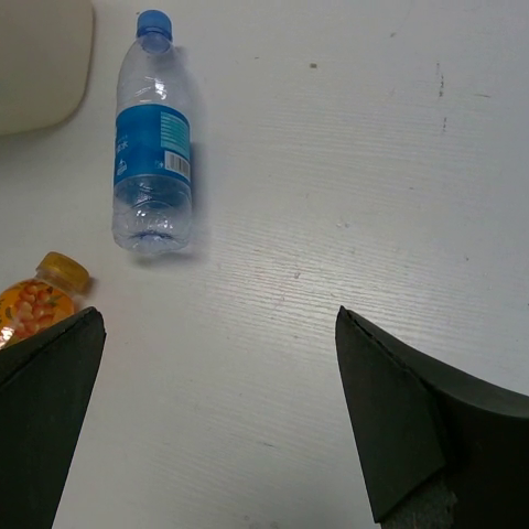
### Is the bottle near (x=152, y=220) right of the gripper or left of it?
Pretty sure it's left.

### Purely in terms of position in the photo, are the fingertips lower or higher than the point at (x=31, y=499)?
The fingertips are higher in the photo.

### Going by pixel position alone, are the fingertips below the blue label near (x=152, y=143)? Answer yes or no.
Yes.

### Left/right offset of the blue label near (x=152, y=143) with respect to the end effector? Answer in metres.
Should be 0.061 m left.

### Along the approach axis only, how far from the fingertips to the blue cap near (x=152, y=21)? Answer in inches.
It's 13.4 in.

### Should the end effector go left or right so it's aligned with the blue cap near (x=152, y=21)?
left

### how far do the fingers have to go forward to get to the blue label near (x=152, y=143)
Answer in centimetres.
20.7 cm forward.

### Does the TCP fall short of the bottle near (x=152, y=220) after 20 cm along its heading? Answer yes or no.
no

